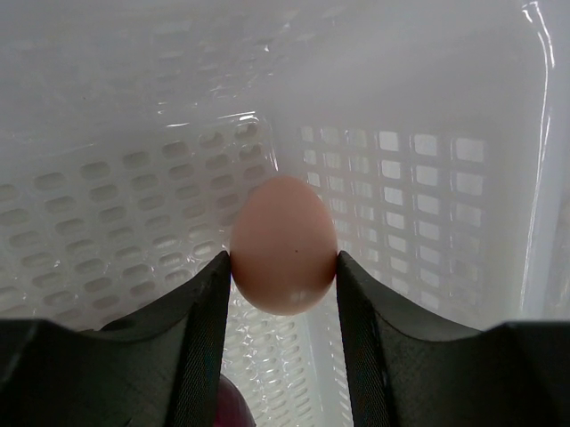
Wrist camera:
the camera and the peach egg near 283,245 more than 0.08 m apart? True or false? true
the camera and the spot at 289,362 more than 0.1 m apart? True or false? true
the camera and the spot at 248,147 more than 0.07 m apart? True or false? true
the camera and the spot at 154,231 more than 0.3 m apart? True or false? false
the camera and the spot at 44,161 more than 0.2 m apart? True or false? false
